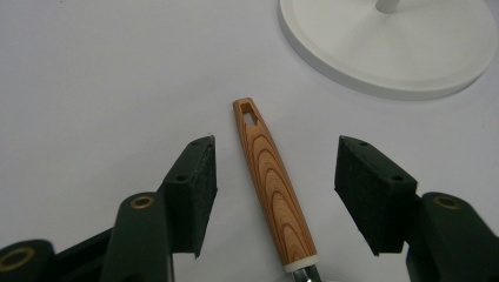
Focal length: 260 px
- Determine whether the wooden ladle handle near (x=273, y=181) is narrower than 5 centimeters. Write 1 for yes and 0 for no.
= 1
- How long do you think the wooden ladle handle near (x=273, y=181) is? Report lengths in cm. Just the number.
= 11.6
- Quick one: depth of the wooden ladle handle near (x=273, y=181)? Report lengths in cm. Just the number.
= 15.4
